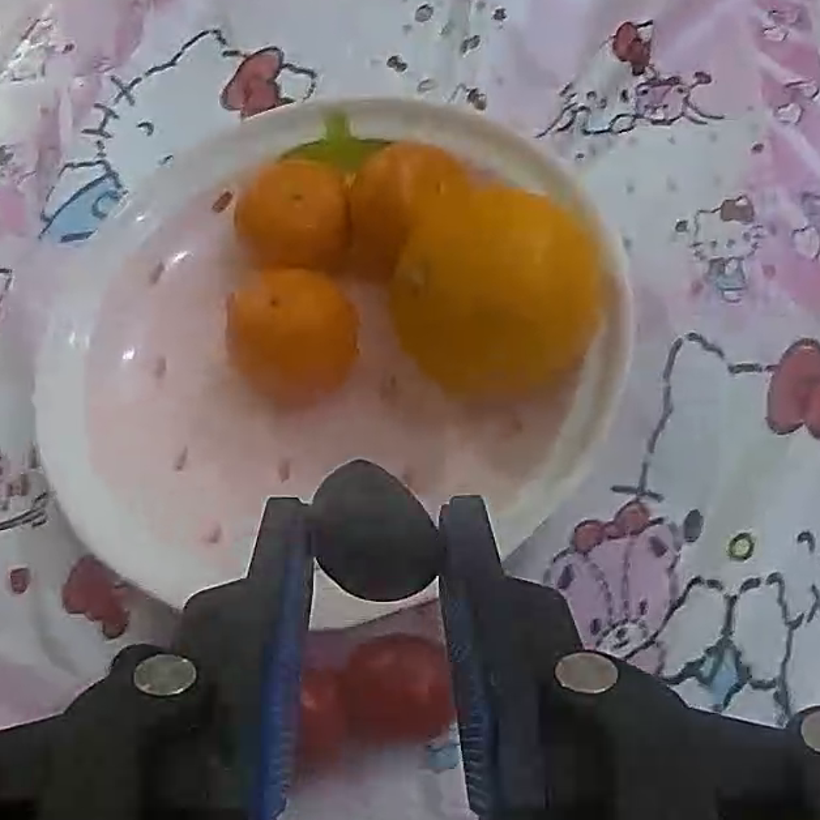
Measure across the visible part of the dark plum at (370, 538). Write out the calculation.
Actual size ≈ 1.9 cm
Opposite edges: (330, 580), (413, 496)
Size in the image = √((413 - 330)² + (580 - 496)²) = 118 px
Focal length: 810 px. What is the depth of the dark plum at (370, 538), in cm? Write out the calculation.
Distance from the camera = focal length · actual size / size in the image = 810 · 1.9 / 118 = 13.0 cm
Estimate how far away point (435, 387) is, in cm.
25.8
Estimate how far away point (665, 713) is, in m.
0.07
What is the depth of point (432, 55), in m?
0.33
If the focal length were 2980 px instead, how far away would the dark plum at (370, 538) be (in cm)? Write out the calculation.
Distance from the camera = focal length · actual size / size in the image = 2980 · 1.9 / 118 = 48.0 cm
